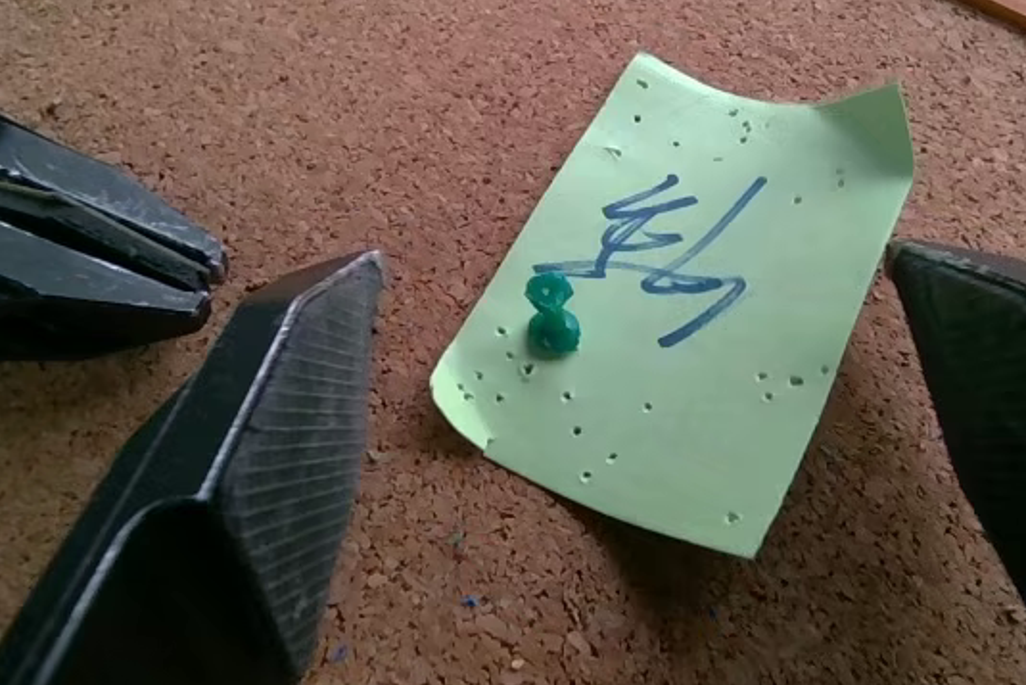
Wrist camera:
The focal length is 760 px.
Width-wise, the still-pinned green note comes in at 5.0 centimetres.
